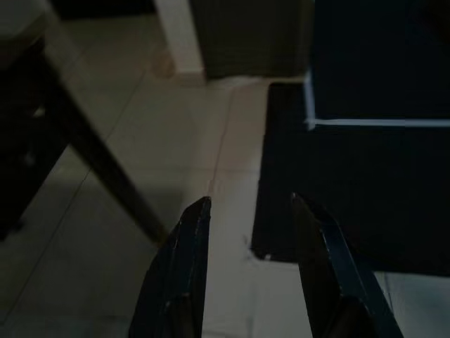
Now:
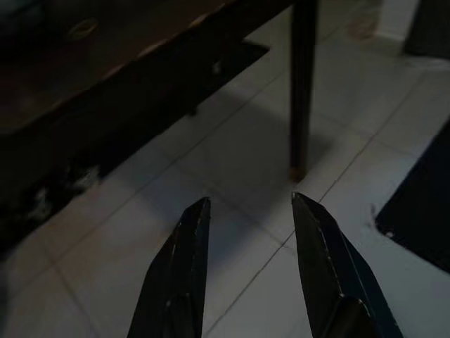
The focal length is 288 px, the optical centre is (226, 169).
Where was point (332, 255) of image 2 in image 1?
on the gripper
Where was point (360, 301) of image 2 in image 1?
on the gripper
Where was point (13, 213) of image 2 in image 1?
out of view
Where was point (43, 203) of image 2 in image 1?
out of view
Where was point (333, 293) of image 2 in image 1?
on the gripper
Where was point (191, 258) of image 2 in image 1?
on the gripper
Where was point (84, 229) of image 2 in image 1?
out of view
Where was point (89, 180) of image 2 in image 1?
out of view
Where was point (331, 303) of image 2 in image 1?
on the gripper
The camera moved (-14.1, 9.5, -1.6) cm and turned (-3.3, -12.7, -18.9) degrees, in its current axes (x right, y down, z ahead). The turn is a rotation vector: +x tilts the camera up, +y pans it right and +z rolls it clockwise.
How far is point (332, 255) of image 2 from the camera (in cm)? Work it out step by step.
Same point in image 1: it moves with the camera, so can't triangulate
Depth ~ 7.6 cm
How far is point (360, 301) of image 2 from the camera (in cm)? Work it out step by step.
Same point in image 1: it moves with the camera, so can't triangulate
Depth ~ 6.5 cm
